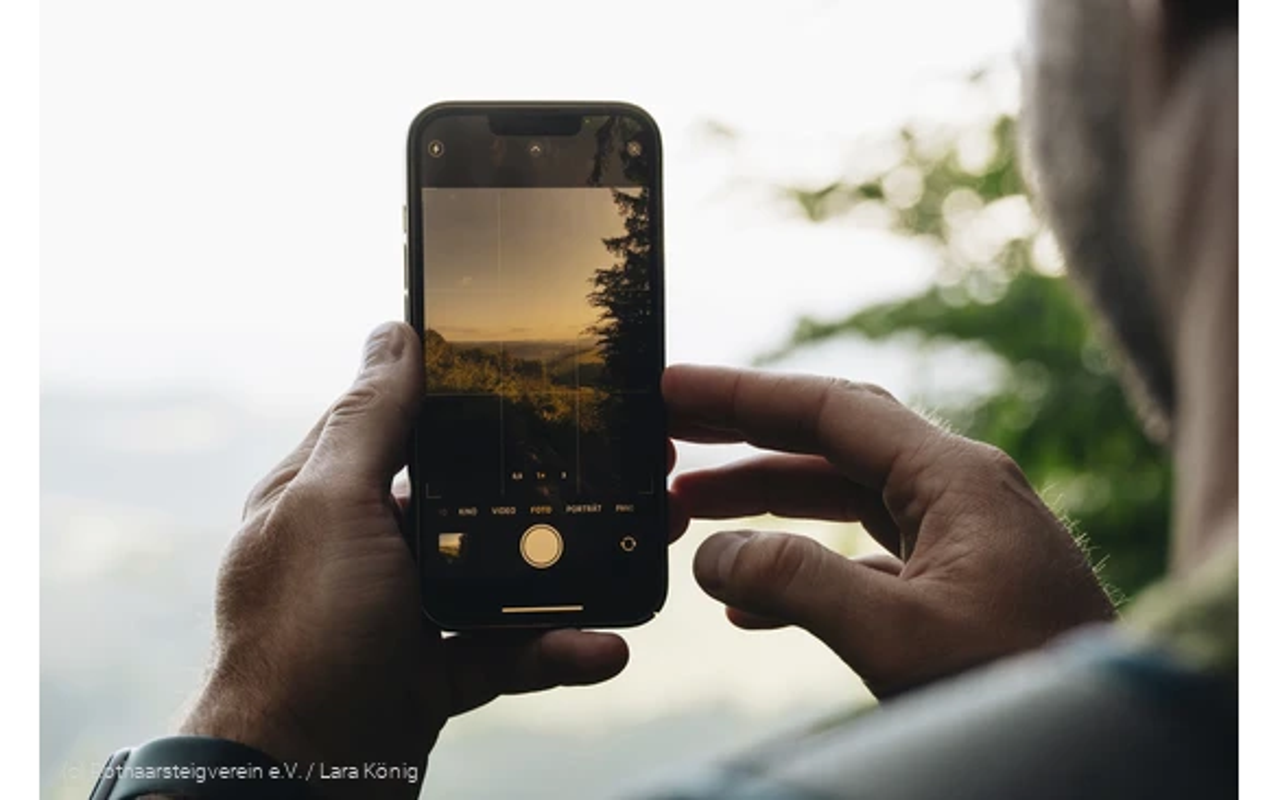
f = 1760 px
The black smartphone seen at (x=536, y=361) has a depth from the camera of 49.4 cm.
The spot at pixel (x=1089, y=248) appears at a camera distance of 32.3 cm.
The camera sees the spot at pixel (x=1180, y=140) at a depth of 29.9 cm.
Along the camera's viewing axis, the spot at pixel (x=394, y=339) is 48.7 cm out.
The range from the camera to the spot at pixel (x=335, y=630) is 45.8 cm.
